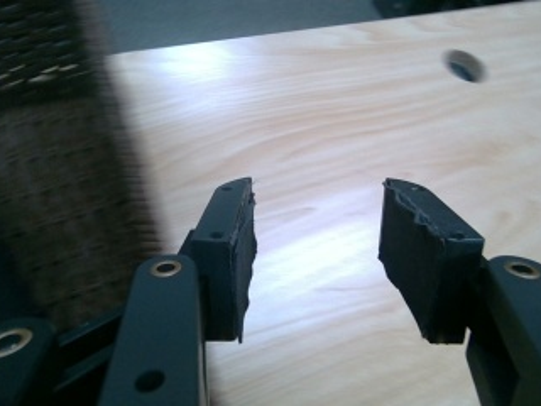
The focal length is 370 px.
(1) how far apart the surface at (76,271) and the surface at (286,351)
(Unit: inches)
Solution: 5.5 inches
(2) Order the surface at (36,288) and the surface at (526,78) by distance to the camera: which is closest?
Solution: The surface at (36,288)
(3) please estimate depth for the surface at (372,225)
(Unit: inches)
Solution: 11.1 inches
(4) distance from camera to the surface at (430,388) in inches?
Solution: 9.2 inches
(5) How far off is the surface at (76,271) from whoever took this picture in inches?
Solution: 9.0 inches
